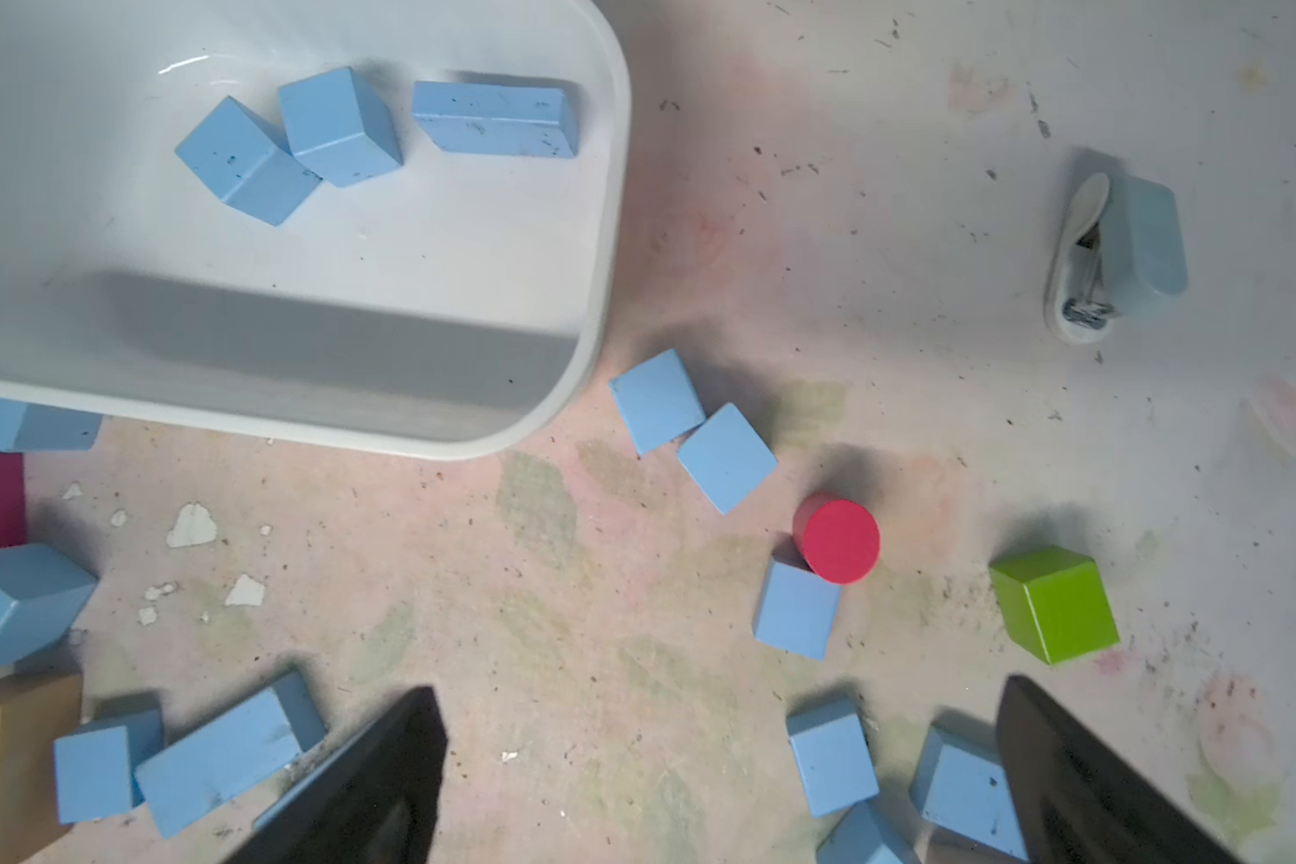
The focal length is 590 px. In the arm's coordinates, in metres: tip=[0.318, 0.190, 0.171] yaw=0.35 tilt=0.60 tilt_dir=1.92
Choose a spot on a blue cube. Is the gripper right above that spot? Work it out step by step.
Blue cube: at (233, 152)
Spot straight below the gripper: (710, 552)
Error right in the image ≈ -0.193 m
Error up in the image ≈ 0.150 m
Image right, in the arm's axes = (cos(yaw), sin(yaw)) = (cos(0.35), sin(0.35)) = (0.939, 0.343)
Image up, in the arm's axes = (-sin(yaw), cos(yaw)) = (-0.343, 0.939)
Move = error right × image right + error up × image up = -0.193 × (0.939, 0.343) + 0.150 × (-0.343, 0.939) = (-0.233, 0.075) m
New position = tip + move = (0.318, 0.190) + (-0.233, 0.075) = (0.085, 0.265) m
Distance to move = √((-0.233)² + 0.075²) = 0.245 m
Lined up (within 0.02 m)? 0.245 ≥ 0.02, so no
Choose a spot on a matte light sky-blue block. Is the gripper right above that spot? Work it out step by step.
Matte light sky-blue block: at (268, 730)
Spot straight below the gripper: (710, 552)
Error right in the image ≈ -0.175 m
Error up in the image ≈ -0.063 m
Image right, in the arm's axes = (cos(yaw), sin(yaw)) = (cos(0.35), sin(0.35)) = (0.939, 0.343)
Image up, in the arm's axes = (-sin(yaw), cos(yaw)) = (-0.343, 0.939)
Move = error right × image right + error up × image up = -0.175 × (0.939, 0.343) + (-0.063) × (-0.343, 0.939) = (-0.143, -0.119) m
New position = tip + move = (0.318, 0.190) + (-0.143, -0.119) = (0.175, 0.071) m
Distance to move = √((-0.143)² + (-0.119)²) = 0.186 m
Lined up (within 0.02 m)? 0.186 ≥ 0.02, so no
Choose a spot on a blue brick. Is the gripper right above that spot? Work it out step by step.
Blue brick: at (31, 607)
Spot straight below the gripper: (710, 552)
Error right in the image ≈ -0.264 m
Error up in the image ≈ -0.018 m
Image right, in the arm's axes = (cos(yaw), sin(yaw)) = (cos(0.35), sin(0.35)) = (0.939, 0.343)
Image up, in the arm's axes = (-sin(yaw), cos(yaw)) = (-0.343, 0.939)
Move = error right × image right + error up × image up = -0.264 × (0.939, 0.343) + (-0.018) × (-0.343, 0.939) = (-0.242, -0.107) m
New position = tip + move = (0.318, 0.190) + (-0.242, -0.107) = (0.076, 0.083) m
Distance to move = √((-0.242)² + (-0.107)²) = 0.265 m
Lined up (within 0.02 m)? 0.265 ≥ 0.02, so no
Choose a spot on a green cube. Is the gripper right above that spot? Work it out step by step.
Green cube: at (1053, 600)
Spot straight below the gripper: (710, 552)
Error right in the image ≈ 0.132 m
Error up in the image ≈ -0.012 m
Image right, in the arm's axes = (cos(yaw), sin(yaw)) = (cos(0.35), sin(0.35)) = (0.939, 0.343)
Image up, in the arm's axes = (-sin(yaw), cos(yaw)) = (-0.343, 0.939)
Move = error right × image right + error up × image up = 0.132 × (0.939, 0.343) + (-0.012) × (-0.343, 0.939) = (0.128, 0.034) m
New position = tip + move = (0.318, 0.190) + (0.128, 0.034) = (0.446, 0.224) m
Distance to move = √(0.128² + 0.034²) = 0.132 m
Lined up (within 0.02 m)? 0.132 ≥ 0.02, so no
